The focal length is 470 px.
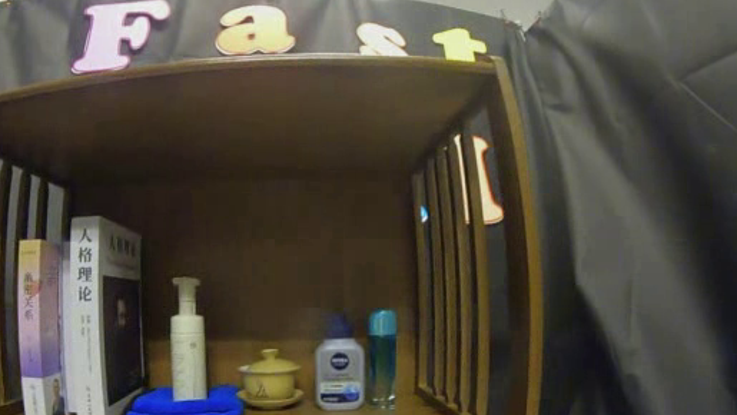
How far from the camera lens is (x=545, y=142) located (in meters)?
1.39

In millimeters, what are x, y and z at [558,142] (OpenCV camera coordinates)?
(584, -247, 1352)

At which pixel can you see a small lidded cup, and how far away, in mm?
[272, 377], 527 mm

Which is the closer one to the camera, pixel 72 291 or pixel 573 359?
pixel 72 291

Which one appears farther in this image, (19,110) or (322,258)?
(322,258)

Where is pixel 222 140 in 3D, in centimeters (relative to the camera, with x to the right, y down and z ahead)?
(-16.9, -9.5, 53.6)

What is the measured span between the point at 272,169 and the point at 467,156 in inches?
11.67

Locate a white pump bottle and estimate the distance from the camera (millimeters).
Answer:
[189, 339], 515 millimeters

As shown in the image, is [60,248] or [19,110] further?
[60,248]

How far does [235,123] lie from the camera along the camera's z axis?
487 mm

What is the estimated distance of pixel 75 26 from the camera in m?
1.19

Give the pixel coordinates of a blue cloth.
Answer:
[166,405]

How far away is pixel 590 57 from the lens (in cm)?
129.4

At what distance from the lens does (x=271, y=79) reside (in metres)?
0.40

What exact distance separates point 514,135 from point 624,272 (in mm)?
831

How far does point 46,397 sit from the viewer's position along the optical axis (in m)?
0.38

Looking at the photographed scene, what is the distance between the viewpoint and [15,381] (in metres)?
0.40

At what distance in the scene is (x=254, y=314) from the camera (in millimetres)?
637

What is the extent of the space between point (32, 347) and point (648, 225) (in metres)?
1.22

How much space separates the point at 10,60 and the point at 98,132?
1016 millimetres

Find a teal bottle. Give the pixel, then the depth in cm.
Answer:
[382, 354], 56.2 cm
